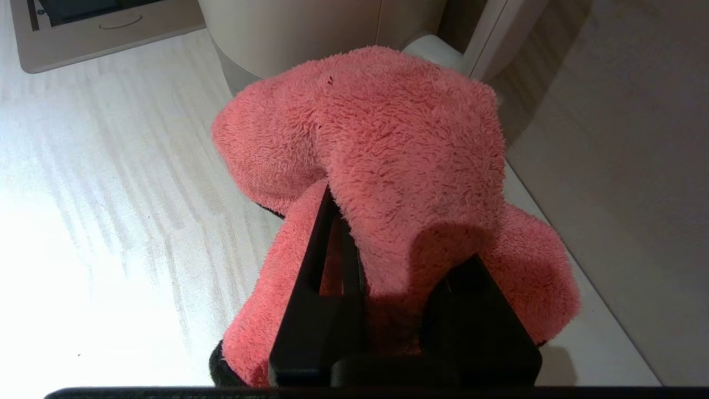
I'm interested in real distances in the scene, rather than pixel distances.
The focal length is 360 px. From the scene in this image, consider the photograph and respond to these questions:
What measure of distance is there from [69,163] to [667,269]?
345mm

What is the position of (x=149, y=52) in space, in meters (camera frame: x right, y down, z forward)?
(-0.161, -0.116, 0.275)

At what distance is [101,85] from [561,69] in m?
0.302

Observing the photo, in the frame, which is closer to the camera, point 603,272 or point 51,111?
point 603,272

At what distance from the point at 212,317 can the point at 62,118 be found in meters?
0.182

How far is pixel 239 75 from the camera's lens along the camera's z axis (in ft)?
0.701

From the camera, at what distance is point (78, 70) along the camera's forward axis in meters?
0.265

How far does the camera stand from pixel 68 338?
0.626 ft

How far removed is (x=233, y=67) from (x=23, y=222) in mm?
160

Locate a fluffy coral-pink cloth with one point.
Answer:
(383, 166)

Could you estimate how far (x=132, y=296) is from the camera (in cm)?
20.1

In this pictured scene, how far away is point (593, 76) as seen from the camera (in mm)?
157

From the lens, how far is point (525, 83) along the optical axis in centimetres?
19.4

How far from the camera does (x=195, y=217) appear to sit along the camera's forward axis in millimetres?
222

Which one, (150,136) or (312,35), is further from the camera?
(150,136)

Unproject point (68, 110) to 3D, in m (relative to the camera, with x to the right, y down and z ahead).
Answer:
(-0.204, -0.065, 0.250)

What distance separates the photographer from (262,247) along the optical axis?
0.216 m
